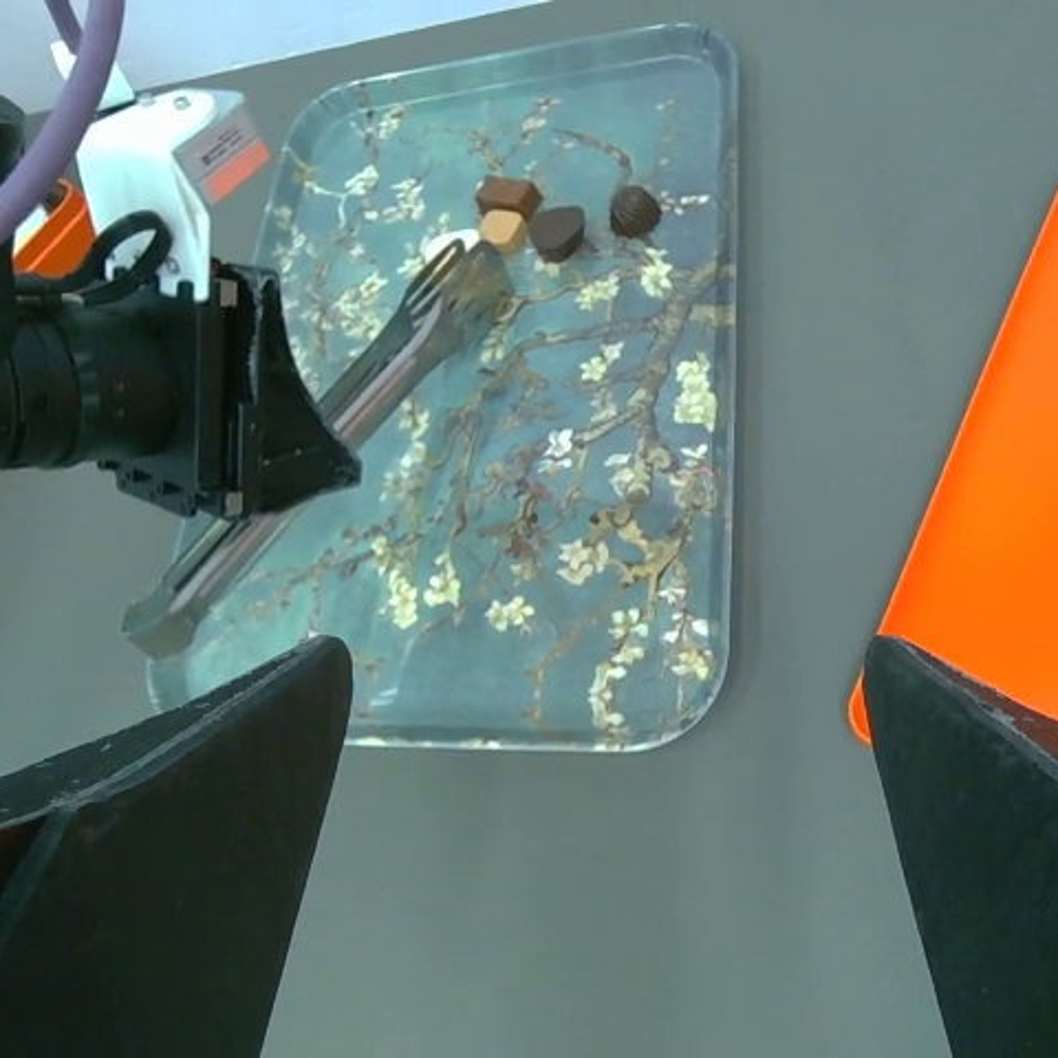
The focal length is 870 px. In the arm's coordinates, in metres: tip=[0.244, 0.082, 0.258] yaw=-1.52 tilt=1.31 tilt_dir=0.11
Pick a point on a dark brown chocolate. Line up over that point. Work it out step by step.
Dark brown chocolate: at (501, 192)
Where the gripper would land: (754, 820)
Offset right in the picture: about -0.124 m
Offset up in the picture: about 0.358 m
Picture right, in the arm's axes = (cos(yaw), sin(yaw)) = (cos(-1.52), sin(-1.52)) = (0.051, -0.999)
Picture up, in the arm's axes = (-sin(yaw), cos(yaw)) = (0.999, 0.051)
Move = offset right * picture right + offset up * picture up = -0.124 * (0.051, -0.999) + 0.358 * (0.999, 0.051) = (0.351, 0.142) m
New position = tip + move = (0.244, 0.082) + (0.351, 0.142) = (0.595, 0.224) m
Distance to move = sqrt(0.351^2 + 0.142^2) = 0.379 m
Lined up to begin with (within 0.02 m)? 0.379 >= 0.02, so no
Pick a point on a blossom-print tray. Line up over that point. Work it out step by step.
Blossom-print tray: at (521, 574)
Where the gripper would land: (754, 820)
Offset right in the picture: about -0.108 m
Offset up in the picture: about 0.121 m
Picture right, in the arm's axes = (cos(yaw), sin(yaw)) = (cos(-1.52), sin(-1.52)) = (0.051, -0.999)
Picture up, in the arm's axes = (-sin(yaw), cos(yaw)) = (0.999, 0.051)
Move = offset right * picture right + offset up * picture up = -0.108 * (0.051, -0.999) + 0.121 * (0.999, 0.051) = (0.115, 0.114) m
New position = tip + move = (0.244, 0.082) + (0.115, 0.114) = (0.359, 0.196) m
Distance to move = sqrt(0.115^2 + 0.114^2) = 0.162 m
Lined up to begin with (within 0.02 m)? 0.162 >= 0.02, so no
